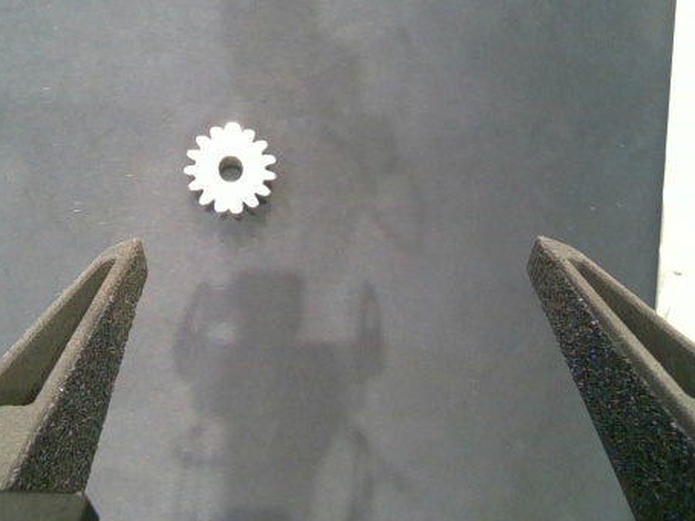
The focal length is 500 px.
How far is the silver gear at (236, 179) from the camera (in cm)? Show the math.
True span ≈ 4.8 cm
Endpoints: (209, 135), (253, 207)
Span in pixels = √((253 − 209)² + (207 − 135)²) = 84 px
Distance from the camera = focal length × true span / span in pixels = 500 × 4.8 / 84 = 28.6 cm
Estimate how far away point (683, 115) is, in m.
0.341
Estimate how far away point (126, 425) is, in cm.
30.7
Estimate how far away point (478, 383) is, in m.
0.331
